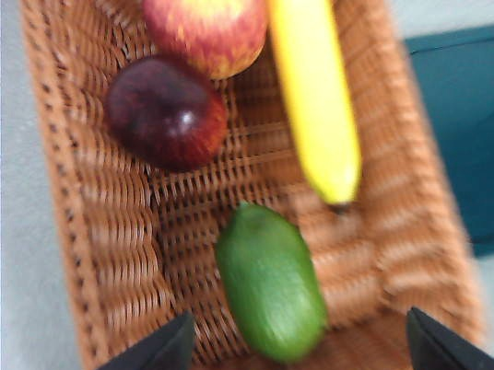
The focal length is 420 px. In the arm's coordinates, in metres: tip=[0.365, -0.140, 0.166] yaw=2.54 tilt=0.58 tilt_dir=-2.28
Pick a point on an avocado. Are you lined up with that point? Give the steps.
Avocado: at (271, 282)
Going straight down, the gripper lands at: (291, 318)
Error right in the picture ≈ -0.010 m
Error up in the picture ≈ 0.018 m
Picture right, in the arm's axes = (cos(yaw), sin(yaw)) = (cos(2.54), sin(2.54)) = (-0.824, 0.566)
Picture up, in the arm's axes = (-sin(yaw), cos(yaw)) = (-0.566, -0.824)
Move = error right × picture right + error up × picture up = -0.010 × (-0.824, 0.566) + 0.018 × (-0.566, -0.824) = (-0.002, -0.020) m
Target = tip + move = (0.365, -0.140) + (-0.002, -0.020) = (0.363, -0.160) m
Length of the move = √((-0.002)² + (-0.020)²) = 0.02010 m
Lined up (within 0.02 m)? 0.02010 ≥ 0.02, so no
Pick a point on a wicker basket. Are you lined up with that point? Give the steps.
Wicker basket: at (73, 229)
Going straight down, the gripper lands at: (291, 318)
Error right in the picture ≈ -0.106 m
Error up in the picture ≈ 0.043 m
Picture right, in the arm's axes = (cos(yaw), sin(yaw)) = (cos(2.54), sin(2.54)) = (-0.824, 0.566)
Picture up, in the arm's axes = (-sin(yaw), cos(yaw)) = (-0.566, -0.824)
Move = error right × picture right + error up × picture up = -0.106 × (-0.824, 0.566) + 0.043 × (-0.566, -0.824) = (0.063, -0.095) m
Target = tip + move = (0.365, -0.140) + (0.063, -0.095) = (0.428, -0.235) m
Length of the move = √(0.063² + (-0.095)²) = 0.114 m
Lined up (within 0.02 m)? 0.114 ≥ 0.02, so no
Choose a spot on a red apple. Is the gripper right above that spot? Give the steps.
Red apple: at (206, 29)
Going straight down, the gripper lands at: (291, 318)
Error right in the picture ≈ -0.046 m
Error up in the picture ≈ 0.149 m
Picture right, in the arm's axes = (cos(yaw), sin(yaw)) = (cos(2.54), sin(2.54)) = (-0.824, 0.566)
Picture up, in the arm's axes = (-sin(yaw), cos(yaw)) = (-0.566, -0.824)
Move = error right × picture right + error up × picture up = -0.046 × (-0.824, 0.566) + 0.149 × (-0.566, -0.824) = (-0.046, -0.149) m
Target = tip + move = (0.365, -0.140) + (-0.046, -0.149) = (0.319, -0.289) m
Length of the move = √((-0.046)² + (-0.149)²) = 0.156 m
Lined up (within 0.02 m)? 0.156 ≥ 0.02, so no
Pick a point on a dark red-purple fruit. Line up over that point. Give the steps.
Dark red-purple fruit: at (165, 112)
Going straight down, the gripper lands at: (291, 318)
Error right in the picture ≈ -0.064 m
Error up in the picture ≈ 0.103 m
Picture right, in the arm's axes = (cos(yaw), sin(yaw)) = (cos(2.54), sin(2.54)) = (-0.824, 0.566)
Picture up, in the arm's axes = (-sin(yaw), cos(yaw)) = (-0.566, -0.824)
Move = error right × picture right + error up × picture up = -0.064 × (-0.824, 0.566) + 0.103 × (-0.566, -0.824) = (-0.006, -0.121) m
Target = tip + move = (0.365, -0.140) + (-0.006, -0.121) = (0.359, -0.261) m
Length of the move = √((-0.006)² + (-0.121)²) = 0.121 m
Lined up to begin with (within 0.02 m)? 0.121 ≥ 0.02, so no
